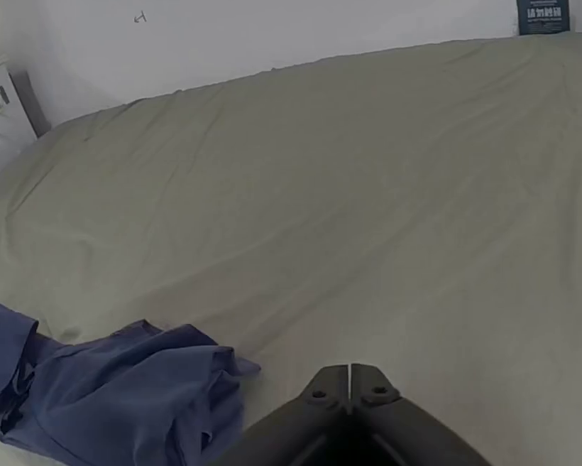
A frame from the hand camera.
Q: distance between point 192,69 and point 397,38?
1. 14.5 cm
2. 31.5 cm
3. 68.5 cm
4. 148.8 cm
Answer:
3
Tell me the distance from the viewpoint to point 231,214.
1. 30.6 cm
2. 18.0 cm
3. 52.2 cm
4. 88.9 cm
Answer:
3
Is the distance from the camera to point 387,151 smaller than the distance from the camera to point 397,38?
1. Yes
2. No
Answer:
1
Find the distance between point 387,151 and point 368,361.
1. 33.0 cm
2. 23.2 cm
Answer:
1
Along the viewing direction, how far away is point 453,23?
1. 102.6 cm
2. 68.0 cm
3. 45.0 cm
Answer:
1
